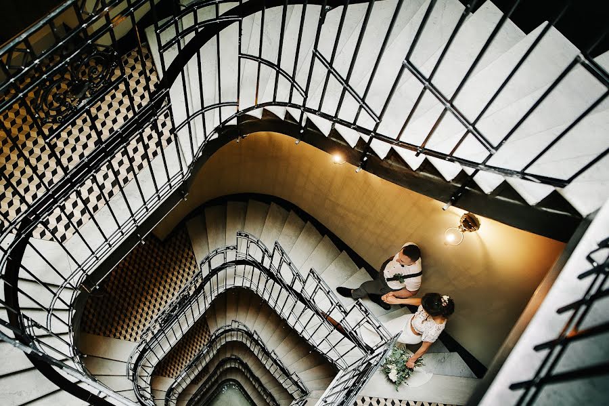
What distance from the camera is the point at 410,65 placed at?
7.82ft

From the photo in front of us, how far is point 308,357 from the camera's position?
689cm

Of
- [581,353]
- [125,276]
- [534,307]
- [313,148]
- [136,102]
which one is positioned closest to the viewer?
[581,353]

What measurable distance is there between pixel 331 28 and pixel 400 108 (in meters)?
1.14

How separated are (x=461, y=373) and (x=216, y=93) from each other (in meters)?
4.48

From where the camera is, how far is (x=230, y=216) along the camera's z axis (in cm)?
634

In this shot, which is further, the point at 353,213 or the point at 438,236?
the point at 353,213

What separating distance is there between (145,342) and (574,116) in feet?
18.8

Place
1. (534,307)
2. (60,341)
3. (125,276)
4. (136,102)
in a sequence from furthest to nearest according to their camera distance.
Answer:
(125,276) > (136,102) > (60,341) > (534,307)

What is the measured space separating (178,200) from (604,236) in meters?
3.36

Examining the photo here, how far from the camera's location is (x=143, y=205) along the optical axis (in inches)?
131

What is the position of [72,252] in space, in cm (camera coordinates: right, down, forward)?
(-214, 46, 335)

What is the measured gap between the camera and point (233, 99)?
365cm

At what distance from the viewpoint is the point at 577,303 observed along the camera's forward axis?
1.73 metres

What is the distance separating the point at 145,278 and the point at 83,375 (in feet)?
11.5

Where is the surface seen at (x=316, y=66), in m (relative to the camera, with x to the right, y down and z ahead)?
(0.12, -1.36, 3.61)

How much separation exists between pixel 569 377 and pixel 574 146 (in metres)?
1.80

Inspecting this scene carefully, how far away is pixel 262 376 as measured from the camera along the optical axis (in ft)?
30.7

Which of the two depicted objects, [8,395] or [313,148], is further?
[313,148]

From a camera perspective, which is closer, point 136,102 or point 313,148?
point 136,102

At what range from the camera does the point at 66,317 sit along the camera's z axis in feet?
11.7

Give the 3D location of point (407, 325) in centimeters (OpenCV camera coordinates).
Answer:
(120, 143, 424)

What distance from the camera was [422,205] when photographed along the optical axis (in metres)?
4.45
